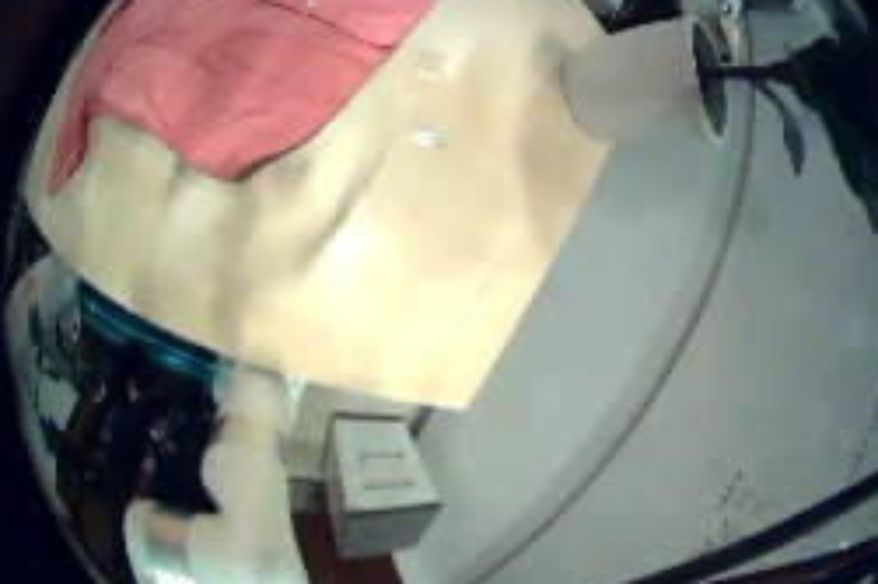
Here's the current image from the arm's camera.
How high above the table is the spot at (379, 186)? 0.0 cm
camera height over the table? 31.7 cm
